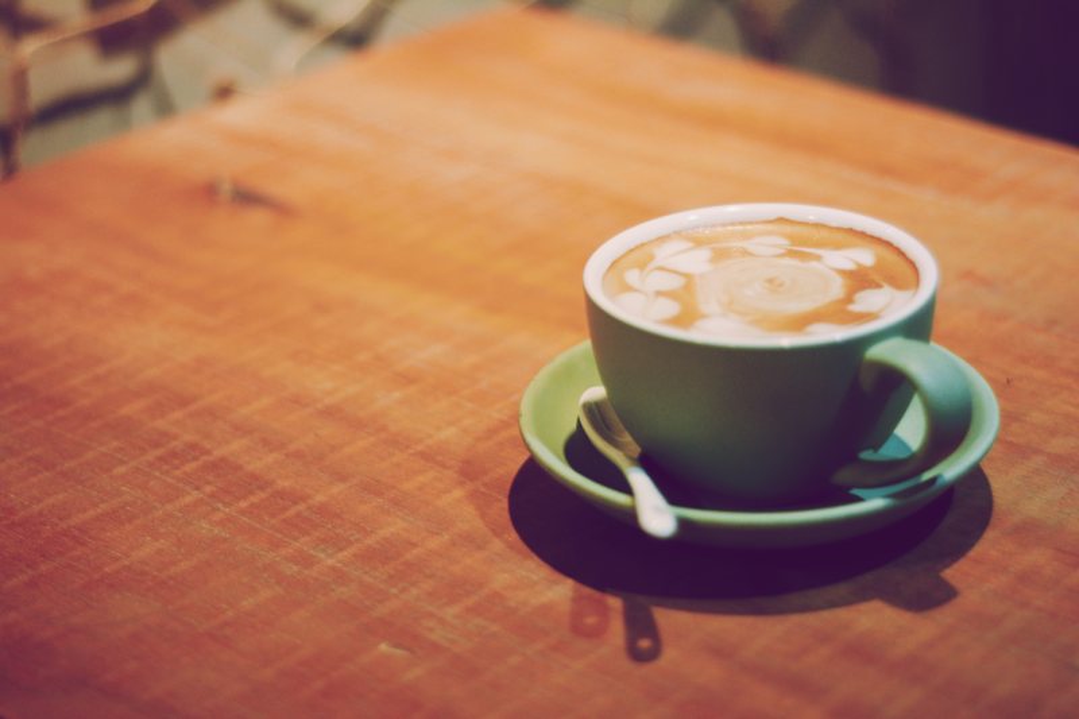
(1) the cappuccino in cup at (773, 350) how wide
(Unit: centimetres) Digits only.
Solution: 11.5
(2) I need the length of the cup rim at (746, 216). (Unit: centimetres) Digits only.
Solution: 11.3
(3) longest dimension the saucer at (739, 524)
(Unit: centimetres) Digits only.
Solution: 13.0
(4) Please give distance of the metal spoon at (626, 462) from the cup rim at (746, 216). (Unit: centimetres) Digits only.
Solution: 10.9
